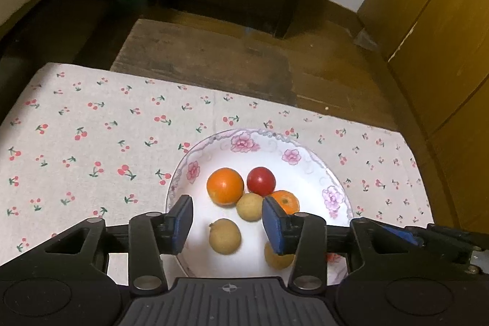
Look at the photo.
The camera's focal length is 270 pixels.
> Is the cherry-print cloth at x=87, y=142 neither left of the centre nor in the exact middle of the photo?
no
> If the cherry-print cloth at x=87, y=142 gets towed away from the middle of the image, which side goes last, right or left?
right
